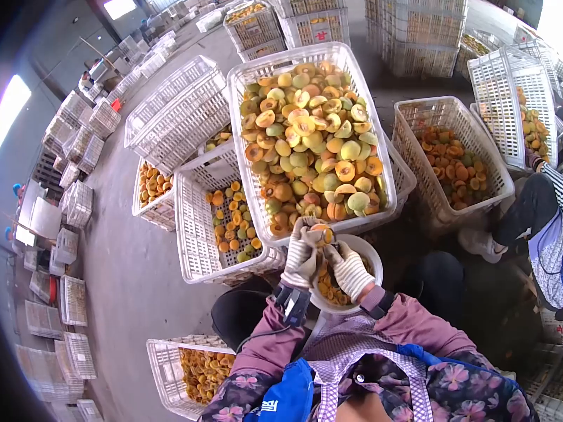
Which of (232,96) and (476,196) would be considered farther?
(476,196)

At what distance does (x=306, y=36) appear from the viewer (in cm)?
86.2

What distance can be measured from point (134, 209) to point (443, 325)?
4.437 ft

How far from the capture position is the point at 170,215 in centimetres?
110.3

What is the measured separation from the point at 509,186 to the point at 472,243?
11.88 inches

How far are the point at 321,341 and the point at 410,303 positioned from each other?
23.9 cm

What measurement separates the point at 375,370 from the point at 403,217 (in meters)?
0.775

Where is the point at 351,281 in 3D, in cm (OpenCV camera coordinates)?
(12.6, 13.0, 36.5)

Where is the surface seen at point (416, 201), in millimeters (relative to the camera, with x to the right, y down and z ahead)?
(580, -45, 806)

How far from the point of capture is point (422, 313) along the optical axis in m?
0.297

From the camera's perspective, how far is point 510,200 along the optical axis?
49.4 centimetres

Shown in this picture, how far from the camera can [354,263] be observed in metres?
0.381

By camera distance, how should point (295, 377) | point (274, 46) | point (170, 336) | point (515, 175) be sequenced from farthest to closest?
point (274, 46) > point (170, 336) > point (515, 175) > point (295, 377)

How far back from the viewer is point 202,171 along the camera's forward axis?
972mm

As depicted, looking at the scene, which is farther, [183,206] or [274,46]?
[274,46]

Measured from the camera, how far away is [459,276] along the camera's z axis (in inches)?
14.90

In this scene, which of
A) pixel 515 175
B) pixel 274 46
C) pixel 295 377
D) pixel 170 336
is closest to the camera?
pixel 295 377

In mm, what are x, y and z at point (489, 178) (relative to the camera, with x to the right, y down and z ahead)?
(834, -146, 564)

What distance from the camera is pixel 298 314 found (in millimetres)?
351

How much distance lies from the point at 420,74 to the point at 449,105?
25.34 inches

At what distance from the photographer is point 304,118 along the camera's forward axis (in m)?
0.459

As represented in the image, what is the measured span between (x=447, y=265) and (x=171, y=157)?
1.120 metres

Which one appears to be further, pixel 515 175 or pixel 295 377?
pixel 515 175
